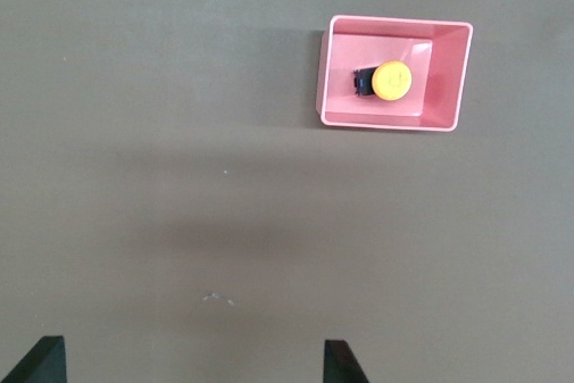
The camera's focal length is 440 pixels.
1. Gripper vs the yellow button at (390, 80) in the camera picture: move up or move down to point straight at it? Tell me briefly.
The gripper should go up.
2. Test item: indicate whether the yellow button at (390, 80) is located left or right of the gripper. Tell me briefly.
Right.
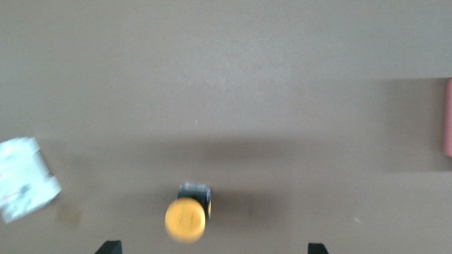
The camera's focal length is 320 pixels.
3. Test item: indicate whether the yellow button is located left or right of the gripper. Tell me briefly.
Left.
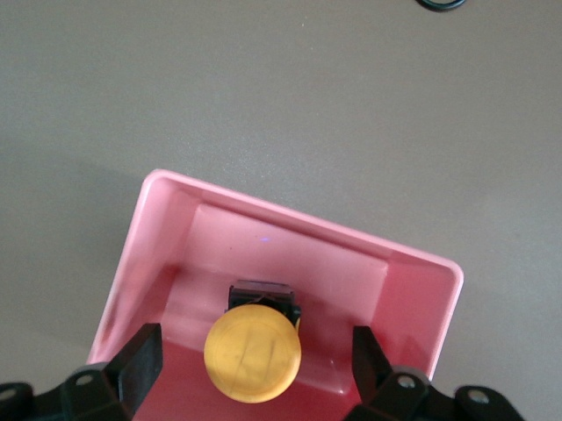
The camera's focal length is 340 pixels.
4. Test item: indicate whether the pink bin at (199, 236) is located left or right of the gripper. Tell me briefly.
Left.
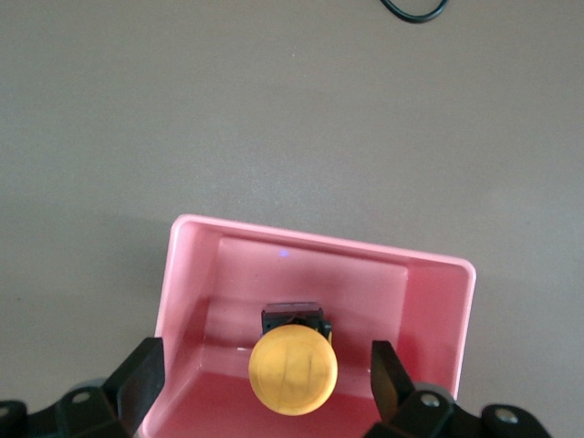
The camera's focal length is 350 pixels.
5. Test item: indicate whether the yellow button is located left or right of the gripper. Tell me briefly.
Right.
